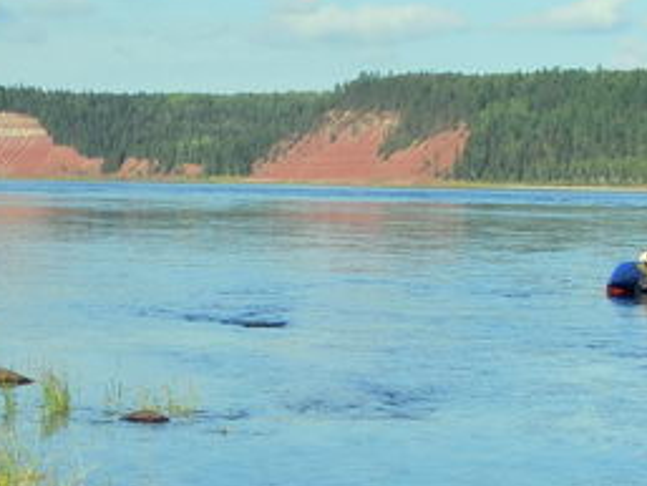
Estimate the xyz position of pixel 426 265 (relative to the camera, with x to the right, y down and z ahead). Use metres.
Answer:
(3.17, 0.71, 54.28)

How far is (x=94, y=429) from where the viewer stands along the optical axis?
18555 millimetres

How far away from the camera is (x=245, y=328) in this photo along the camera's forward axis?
104 feet

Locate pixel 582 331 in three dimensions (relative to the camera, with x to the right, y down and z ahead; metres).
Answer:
(4.81, 1.65, 32.85)

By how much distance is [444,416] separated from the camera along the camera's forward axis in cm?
2058

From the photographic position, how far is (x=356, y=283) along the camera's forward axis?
45.9 meters

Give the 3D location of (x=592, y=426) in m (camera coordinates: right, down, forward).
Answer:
(3.05, 2.09, 20.01)

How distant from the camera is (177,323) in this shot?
32.6 meters

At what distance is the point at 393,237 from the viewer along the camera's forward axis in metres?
75.9

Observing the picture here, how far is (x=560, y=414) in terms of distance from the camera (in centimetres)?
2110

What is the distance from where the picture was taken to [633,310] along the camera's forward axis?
38.2m

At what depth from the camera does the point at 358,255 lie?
60.9m
